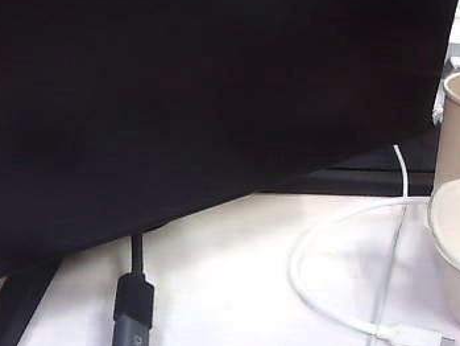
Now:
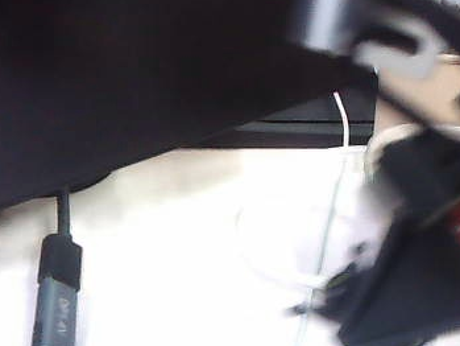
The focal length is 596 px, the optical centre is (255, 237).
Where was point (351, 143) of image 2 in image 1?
[410, 192]
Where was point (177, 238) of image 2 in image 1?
[241, 282]
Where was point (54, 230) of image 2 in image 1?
[129, 269]
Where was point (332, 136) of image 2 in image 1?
[393, 185]
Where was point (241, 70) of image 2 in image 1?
[309, 124]
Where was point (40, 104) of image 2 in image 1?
[125, 155]
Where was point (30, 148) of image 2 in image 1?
[114, 195]
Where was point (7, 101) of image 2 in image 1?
[97, 152]
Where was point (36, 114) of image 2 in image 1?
[121, 164]
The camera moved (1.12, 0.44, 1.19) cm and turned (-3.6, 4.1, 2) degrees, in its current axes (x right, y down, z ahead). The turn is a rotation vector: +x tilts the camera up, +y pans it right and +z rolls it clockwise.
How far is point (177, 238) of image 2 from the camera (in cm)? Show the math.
Same point in image 1: (241, 282)
Lens distortion: small
With the camera's turn undone = (241, 282) rotated by (3.6, -4.1, -2) degrees = (199, 246)
Parallax in x = 199 - 177 = 22 px
Pixels from centre = 199 - 255 = -56 px
Depth = (focal length × move right - pixels from centre × move ahead) / parallax = (596 × 1.12 - (-56) × 1.19) / 22 = (667.52 - (-66.64)) / 22 = 734.16 / 22 = 33.4 cm
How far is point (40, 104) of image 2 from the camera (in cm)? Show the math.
Same point in image 1: (125, 155)
Lens distortion: small
With the camera's turn undone = (125, 155) rotated by (3.6, -4.1, -2) degrees = (74, 120)
Parallax in x = 74 - 40 = 34 px
Pixels from centre = 74 - 255 = -181 px
Depth = (focal length × move right - pixels from centre × move ahead) / parallax = (596 × 1.12 - (-181) × 1.19) / 34 = (667.52 - (-215.39)) / 34 = 882.91 / 34 = 26.0 cm
